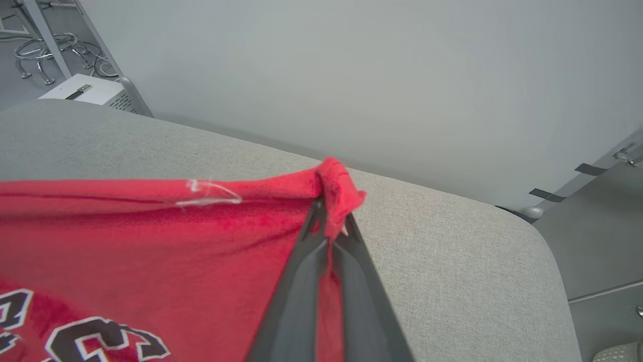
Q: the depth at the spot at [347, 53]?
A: around 0.428 m
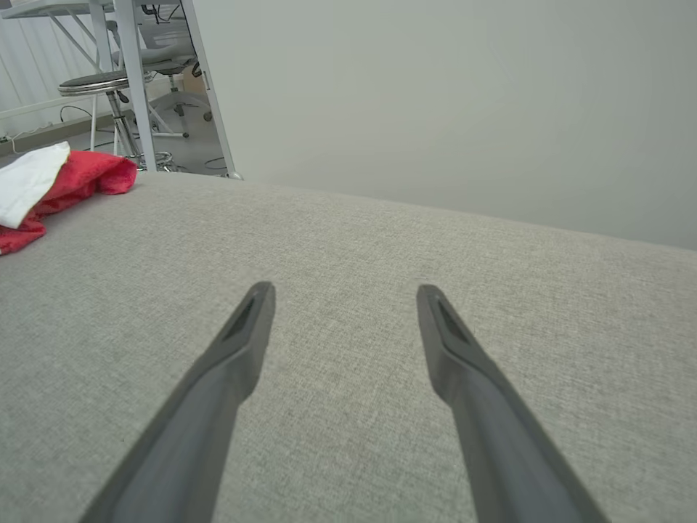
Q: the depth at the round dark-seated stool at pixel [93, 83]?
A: around 1.139 m
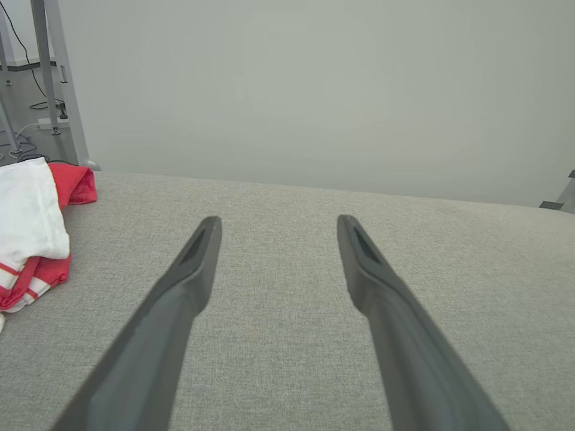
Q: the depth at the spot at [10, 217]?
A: around 0.220 m
